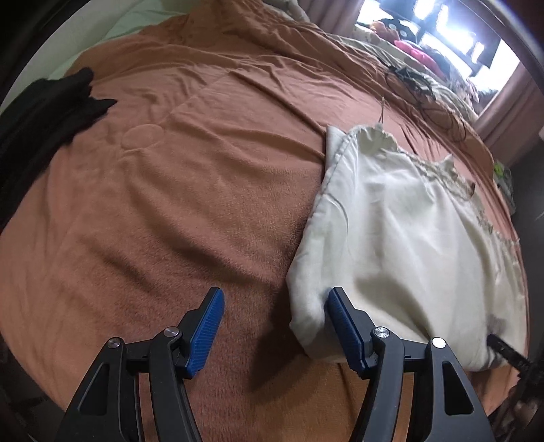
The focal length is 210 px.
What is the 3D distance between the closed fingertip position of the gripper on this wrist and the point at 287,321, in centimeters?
2.7

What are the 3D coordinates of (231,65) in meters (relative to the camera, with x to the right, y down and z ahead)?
(-0.090, -0.367, 0.330)

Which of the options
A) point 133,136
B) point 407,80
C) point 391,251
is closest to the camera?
point 391,251

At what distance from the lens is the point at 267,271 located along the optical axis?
14.8cm

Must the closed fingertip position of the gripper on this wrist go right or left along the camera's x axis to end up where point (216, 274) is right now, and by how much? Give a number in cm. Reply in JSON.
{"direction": "left", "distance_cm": 3.9}

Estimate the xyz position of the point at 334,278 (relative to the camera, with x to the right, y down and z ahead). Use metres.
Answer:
(0.039, 0.028, 0.130)

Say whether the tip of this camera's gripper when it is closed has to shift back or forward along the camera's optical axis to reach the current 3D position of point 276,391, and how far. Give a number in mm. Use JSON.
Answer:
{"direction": "back", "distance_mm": 20}

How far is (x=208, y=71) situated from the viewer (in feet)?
0.99

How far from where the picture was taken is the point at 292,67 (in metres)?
0.39

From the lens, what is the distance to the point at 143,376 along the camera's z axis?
9.2 centimetres

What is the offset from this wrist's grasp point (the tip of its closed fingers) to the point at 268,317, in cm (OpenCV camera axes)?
(-0.3, 2.0, 0.3)

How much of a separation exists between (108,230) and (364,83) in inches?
27.01

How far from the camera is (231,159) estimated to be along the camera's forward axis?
0.19 m

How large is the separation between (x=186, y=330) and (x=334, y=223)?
116mm

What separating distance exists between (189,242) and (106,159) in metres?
0.15

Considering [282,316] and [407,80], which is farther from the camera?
[407,80]

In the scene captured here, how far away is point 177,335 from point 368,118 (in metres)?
0.46

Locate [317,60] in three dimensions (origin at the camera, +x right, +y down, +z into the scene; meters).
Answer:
(0.126, -0.502, 0.431)

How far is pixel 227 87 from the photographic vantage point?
0.905 ft

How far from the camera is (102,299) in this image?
0.349ft

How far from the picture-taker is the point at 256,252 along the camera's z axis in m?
0.15

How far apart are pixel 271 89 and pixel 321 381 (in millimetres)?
388

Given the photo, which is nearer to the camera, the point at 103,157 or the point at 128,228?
the point at 128,228

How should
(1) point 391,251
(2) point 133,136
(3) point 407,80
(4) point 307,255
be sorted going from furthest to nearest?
(3) point 407,80, (2) point 133,136, (1) point 391,251, (4) point 307,255

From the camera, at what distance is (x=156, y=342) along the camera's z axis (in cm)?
6.5

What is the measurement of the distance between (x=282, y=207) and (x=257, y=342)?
10.9 centimetres

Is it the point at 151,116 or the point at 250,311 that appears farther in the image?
the point at 151,116
